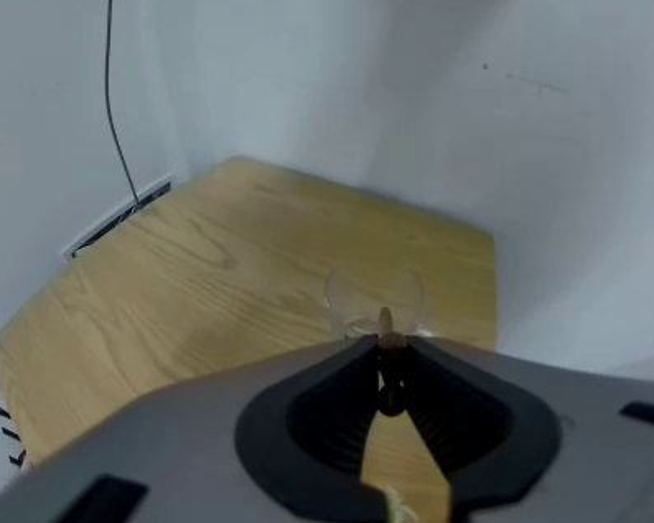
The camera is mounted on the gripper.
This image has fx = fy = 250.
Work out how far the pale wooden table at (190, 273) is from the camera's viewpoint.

Roughly 35.3 centimeters

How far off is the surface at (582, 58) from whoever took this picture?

Roughly 14.5 centimeters

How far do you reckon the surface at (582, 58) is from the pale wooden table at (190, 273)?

Roughly 62.7 centimeters

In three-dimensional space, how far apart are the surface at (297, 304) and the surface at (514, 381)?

Roughly 27.6 centimeters

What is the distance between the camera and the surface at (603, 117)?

Roughly 17.6 centimeters

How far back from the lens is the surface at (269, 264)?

Roughly 36.2 centimeters

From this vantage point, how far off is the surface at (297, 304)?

Roughly 32.0 centimeters

